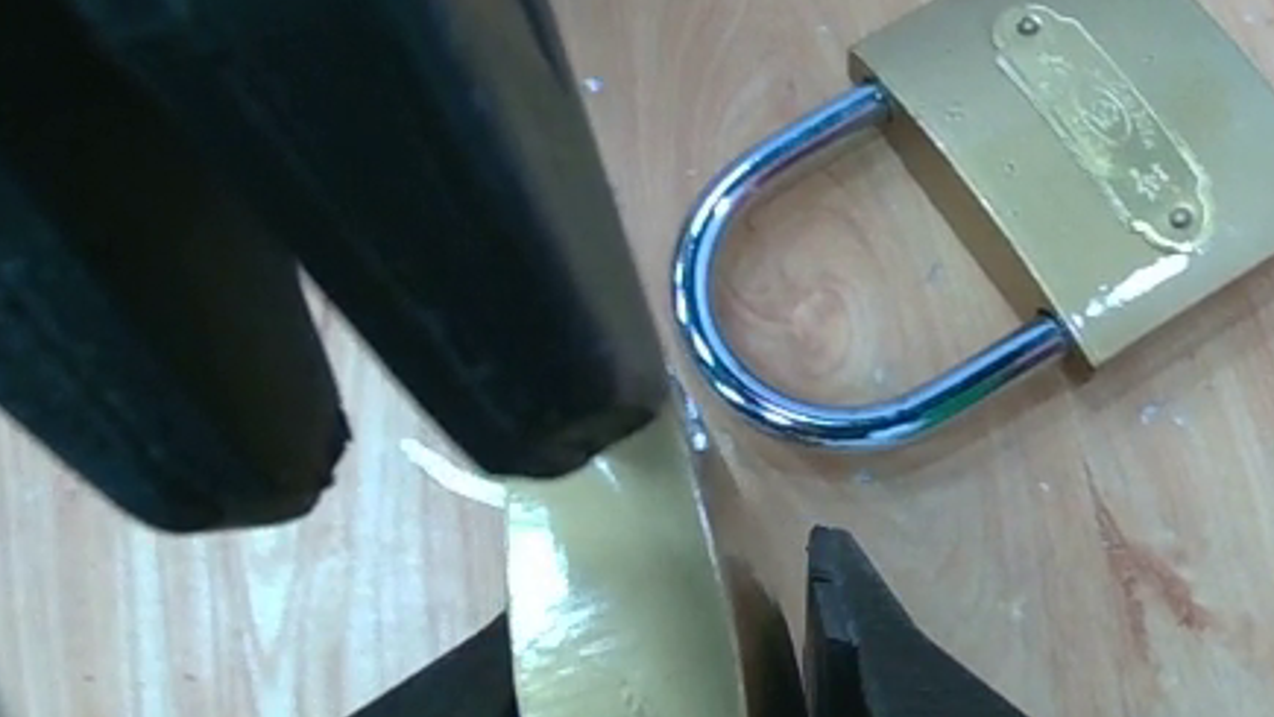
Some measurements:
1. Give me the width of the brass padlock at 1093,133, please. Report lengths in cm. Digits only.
6.0
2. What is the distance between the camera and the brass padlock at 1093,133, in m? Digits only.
0.193
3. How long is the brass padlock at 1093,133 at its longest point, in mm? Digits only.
98
